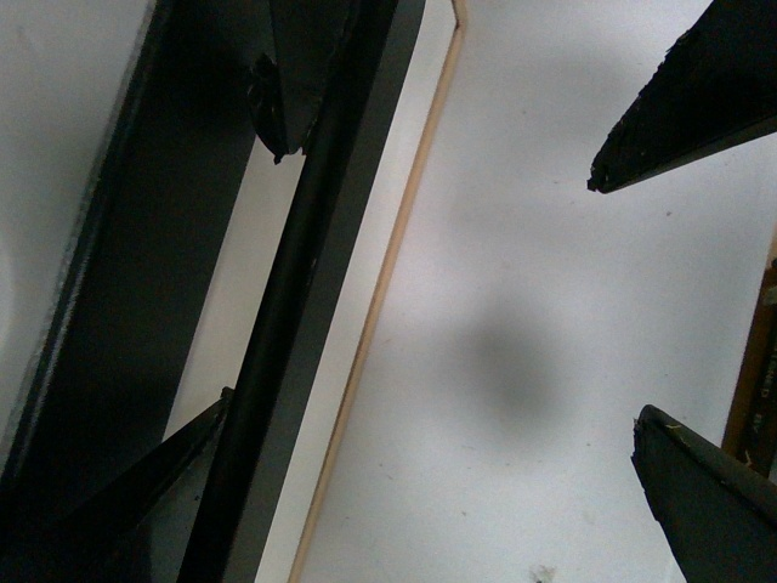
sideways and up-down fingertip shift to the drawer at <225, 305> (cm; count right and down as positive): -5, +0
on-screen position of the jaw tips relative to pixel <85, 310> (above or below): below
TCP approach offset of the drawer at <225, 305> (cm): 3
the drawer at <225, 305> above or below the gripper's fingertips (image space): above
